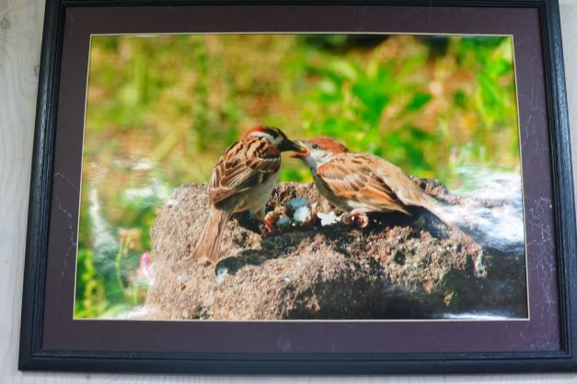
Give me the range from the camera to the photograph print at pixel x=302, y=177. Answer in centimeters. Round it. 74 centimeters
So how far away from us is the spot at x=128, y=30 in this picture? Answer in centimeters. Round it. 76 centimeters
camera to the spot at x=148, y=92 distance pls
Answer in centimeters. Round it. 75 centimeters
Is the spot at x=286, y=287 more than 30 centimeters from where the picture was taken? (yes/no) yes
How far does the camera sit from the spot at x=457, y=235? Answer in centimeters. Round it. 73 centimeters
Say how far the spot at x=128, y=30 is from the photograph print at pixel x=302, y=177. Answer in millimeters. 222 millimeters
